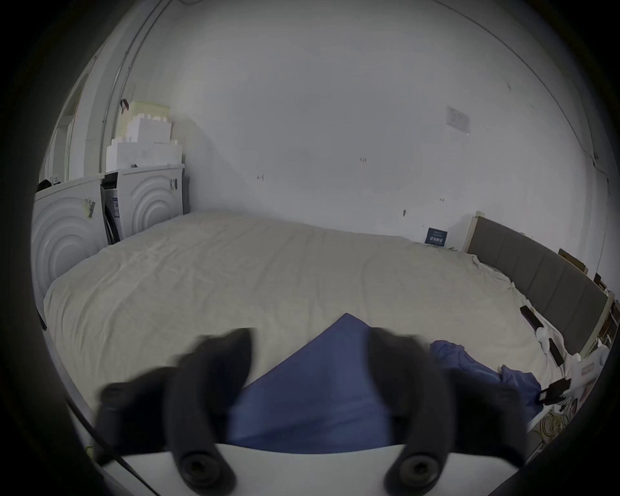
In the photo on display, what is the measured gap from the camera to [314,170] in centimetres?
107.8

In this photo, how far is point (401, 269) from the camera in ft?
2.210

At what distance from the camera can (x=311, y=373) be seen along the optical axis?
259 millimetres

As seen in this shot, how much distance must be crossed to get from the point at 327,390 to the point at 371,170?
3.698 feet

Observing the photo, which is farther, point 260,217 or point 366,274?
point 260,217

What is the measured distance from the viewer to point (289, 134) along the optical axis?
100.8 centimetres

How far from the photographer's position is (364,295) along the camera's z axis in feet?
1.626

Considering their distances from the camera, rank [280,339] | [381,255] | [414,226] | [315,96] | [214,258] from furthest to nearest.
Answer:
[414,226], [315,96], [381,255], [214,258], [280,339]

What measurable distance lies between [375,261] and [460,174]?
39.46 inches

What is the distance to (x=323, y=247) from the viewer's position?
0.790 meters

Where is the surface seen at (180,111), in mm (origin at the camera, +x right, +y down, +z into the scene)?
(-1065, -1127, 963)

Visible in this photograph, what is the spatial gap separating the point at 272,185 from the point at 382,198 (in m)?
0.716

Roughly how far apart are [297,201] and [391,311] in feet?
2.999

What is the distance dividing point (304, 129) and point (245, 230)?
2.362ft

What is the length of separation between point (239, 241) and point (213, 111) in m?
1.083

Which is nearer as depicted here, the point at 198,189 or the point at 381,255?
the point at 381,255

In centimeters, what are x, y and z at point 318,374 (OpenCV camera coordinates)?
(1.2, 20.8, 25.8)

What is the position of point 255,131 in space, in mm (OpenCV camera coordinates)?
(-362, -771, 1017)

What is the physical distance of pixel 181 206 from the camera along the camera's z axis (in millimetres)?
1107

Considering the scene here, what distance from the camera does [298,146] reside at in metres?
1.031

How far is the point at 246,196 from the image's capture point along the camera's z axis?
1184 millimetres

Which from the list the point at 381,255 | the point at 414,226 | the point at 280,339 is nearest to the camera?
the point at 280,339

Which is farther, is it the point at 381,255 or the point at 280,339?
the point at 381,255
